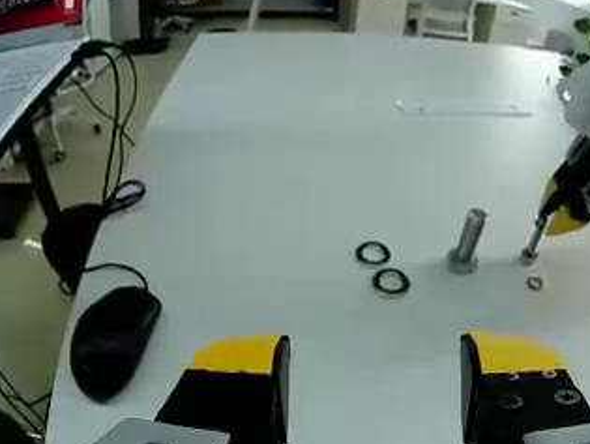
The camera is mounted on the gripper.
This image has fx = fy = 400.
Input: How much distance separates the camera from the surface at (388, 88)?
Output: About 78.0 cm from the camera.
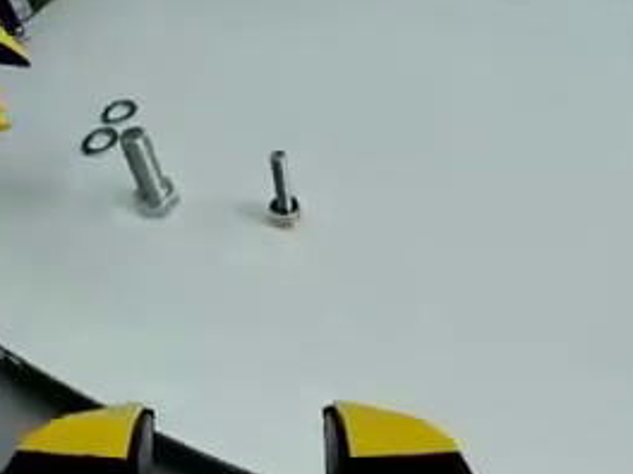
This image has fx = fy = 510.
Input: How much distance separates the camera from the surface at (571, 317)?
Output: About 28.1 cm from the camera.
